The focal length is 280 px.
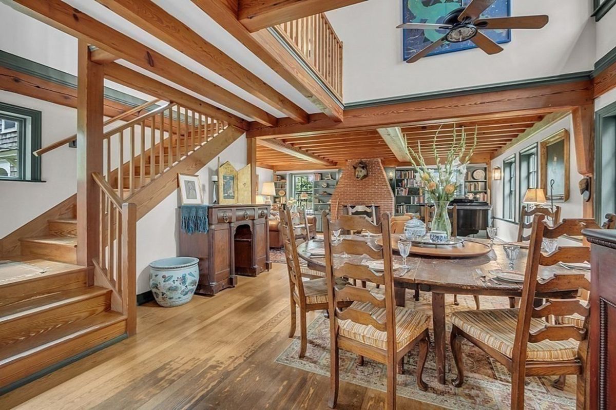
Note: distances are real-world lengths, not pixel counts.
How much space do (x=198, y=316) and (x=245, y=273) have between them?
147cm

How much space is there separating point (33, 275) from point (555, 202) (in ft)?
20.2

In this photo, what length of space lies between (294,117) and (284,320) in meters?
2.66

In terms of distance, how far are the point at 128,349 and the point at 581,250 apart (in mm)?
2806

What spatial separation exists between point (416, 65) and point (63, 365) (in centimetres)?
455

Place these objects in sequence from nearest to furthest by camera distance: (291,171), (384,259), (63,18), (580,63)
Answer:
1. (384,259)
2. (63,18)
3. (580,63)
4. (291,171)

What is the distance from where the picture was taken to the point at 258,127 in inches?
182

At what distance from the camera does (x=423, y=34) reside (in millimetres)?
3719

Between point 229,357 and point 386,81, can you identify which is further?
point 386,81

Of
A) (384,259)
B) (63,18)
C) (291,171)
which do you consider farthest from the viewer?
(291,171)

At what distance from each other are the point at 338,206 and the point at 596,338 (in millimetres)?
8301

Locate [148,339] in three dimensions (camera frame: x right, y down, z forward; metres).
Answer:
(-1.28, 1.08, 2.28)

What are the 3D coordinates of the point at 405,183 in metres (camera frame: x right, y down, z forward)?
(3.21, -0.71, 9.33)

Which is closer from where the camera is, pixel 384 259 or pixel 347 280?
pixel 384 259

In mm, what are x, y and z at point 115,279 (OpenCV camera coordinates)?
(-1717, 665, 2535)

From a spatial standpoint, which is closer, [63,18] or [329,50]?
[63,18]

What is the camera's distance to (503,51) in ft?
10.9

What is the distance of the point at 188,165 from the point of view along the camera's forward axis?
11.7 ft

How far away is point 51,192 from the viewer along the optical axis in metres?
3.18

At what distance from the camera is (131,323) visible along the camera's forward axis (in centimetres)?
233

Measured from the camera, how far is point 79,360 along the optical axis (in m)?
1.97

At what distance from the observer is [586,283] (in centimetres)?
121

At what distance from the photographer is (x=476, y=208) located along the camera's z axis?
6664 millimetres
